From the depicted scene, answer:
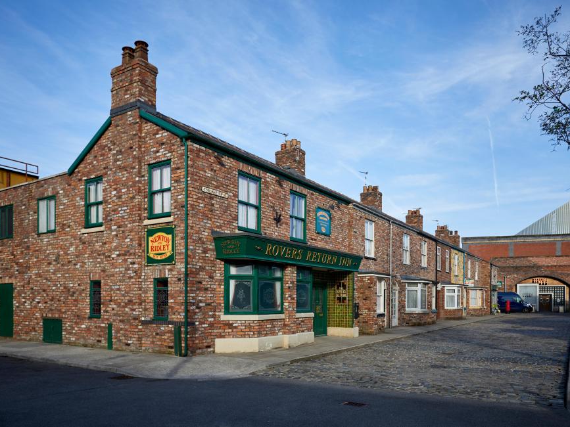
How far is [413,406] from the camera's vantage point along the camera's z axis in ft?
27.8

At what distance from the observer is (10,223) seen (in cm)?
2062

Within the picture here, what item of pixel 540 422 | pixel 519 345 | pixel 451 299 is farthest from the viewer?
pixel 451 299

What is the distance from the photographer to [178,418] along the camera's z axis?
24.9 feet

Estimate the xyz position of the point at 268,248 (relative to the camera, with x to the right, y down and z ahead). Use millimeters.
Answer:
(-530, 1138, 15522)

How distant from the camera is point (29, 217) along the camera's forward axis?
64.4 ft

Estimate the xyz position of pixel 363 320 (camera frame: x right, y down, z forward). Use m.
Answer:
(3.75, 5.07, 22.76)

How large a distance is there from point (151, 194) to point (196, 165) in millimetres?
1959

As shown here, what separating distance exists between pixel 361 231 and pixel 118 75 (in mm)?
13496

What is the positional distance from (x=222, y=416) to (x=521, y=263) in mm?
60449

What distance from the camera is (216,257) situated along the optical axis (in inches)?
582

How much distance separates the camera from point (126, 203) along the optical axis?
15483 mm

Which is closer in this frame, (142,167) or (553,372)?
(553,372)

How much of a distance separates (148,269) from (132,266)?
0.66 meters

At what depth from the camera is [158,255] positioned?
575 inches

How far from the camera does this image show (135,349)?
14.6m

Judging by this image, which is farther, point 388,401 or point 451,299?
point 451,299

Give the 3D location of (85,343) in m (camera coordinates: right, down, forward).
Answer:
(-6.79, 4.44, 16.40)

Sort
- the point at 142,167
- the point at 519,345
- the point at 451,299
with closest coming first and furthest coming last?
the point at 142,167
the point at 519,345
the point at 451,299

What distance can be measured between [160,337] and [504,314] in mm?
41892

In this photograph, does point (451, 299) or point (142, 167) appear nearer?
point (142, 167)

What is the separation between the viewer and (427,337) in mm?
22572

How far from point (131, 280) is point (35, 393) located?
5896 mm
